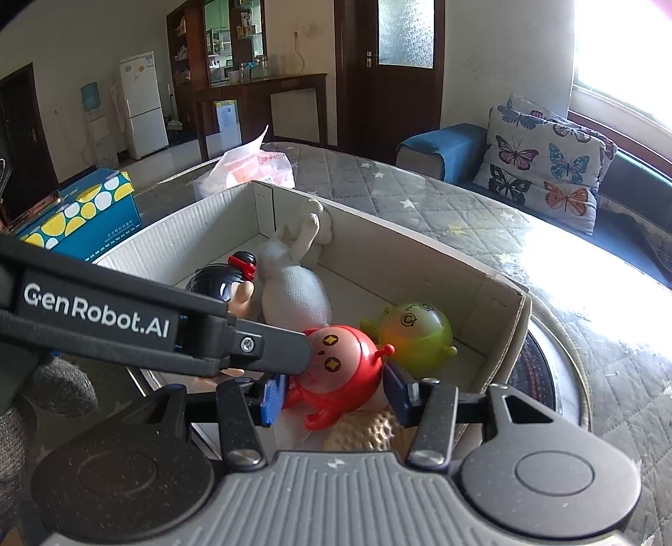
Operator: Which is farther away in this picture, the white plush animal at (294, 294) or the yellow-green round toy at (416, 336)?
1: the white plush animal
2: the yellow-green round toy
Robot: 1
Operator: Measure the straight-line distance from the white plush animal at (294, 294) to the tissue pack at (248, 168).
1: 6 centimeters
2: 3 centimeters
3: 12 centimeters
4: 25 centimeters
Robot: 4
Operator: Length of the straight line joining the white cardboard box at (420, 261) and the beige bumpy ball at (370, 433)?
1: 13 centimeters
2: 6 centimeters
3: 3 centimeters
4: 1 centimeter
Robot: 1
Operator: depth from camera for the beige bumpy ball at (370, 433)
1: 51 centimeters
2: 98 centimeters
3: 14 centimeters
4: 27 centimeters
Robot: 3
Operator: How far into the scene is the blue spotted carton at (80, 214), counting from the camera?
1: 29 centimeters
2: 55 centimeters
Robot: 1
Operator: Depth-wise, the spot at (261, 300) or the tissue pack at (248, 168): which comes first?
1: the spot at (261, 300)
2: the tissue pack at (248, 168)
Robot: 1
Operator: The spot at (468, 220) vs the white cardboard box at (420, 261), which is nearer the lens?
1: the spot at (468, 220)
2: the white cardboard box at (420, 261)
Robot: 2
